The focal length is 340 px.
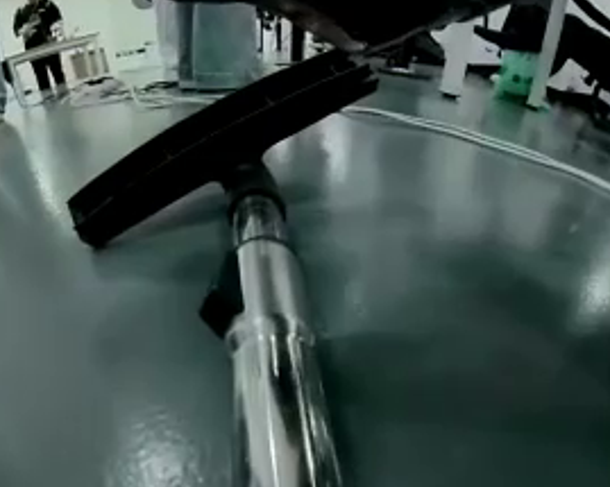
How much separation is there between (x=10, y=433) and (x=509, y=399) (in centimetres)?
25.9

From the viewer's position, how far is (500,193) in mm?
392

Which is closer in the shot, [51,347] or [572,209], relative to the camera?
[51,347]

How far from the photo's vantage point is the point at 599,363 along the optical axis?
0.172 m

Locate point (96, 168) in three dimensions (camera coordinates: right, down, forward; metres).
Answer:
(-0.274, -0.114, 0.434)

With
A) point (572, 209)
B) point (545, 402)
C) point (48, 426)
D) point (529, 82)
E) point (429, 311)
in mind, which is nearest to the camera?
point (48, 426)

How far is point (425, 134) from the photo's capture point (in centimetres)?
58.2

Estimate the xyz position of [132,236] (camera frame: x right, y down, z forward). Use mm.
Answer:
(-142, -11, 273)

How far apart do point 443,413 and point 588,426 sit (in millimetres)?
88

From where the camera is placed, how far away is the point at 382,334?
0.185 metres

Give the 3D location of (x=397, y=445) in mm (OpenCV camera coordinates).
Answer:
(42, 85, 127)

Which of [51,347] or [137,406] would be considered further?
[51,347]

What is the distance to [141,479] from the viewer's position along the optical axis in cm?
10.7

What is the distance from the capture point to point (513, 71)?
1.489m

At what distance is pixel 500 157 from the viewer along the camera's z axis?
531mm

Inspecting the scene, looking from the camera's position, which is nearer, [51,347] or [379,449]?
[379,449]

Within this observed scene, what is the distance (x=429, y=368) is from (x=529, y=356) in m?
0.069

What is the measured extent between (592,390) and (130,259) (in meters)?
0.323

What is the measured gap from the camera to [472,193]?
0.378 m

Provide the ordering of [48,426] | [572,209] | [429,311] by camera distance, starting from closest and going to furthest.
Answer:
[48,426] → [429,311] → [572,209]

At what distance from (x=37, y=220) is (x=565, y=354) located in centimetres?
46.7

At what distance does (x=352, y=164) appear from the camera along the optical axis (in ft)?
1.389

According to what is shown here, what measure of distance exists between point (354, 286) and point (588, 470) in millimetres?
170
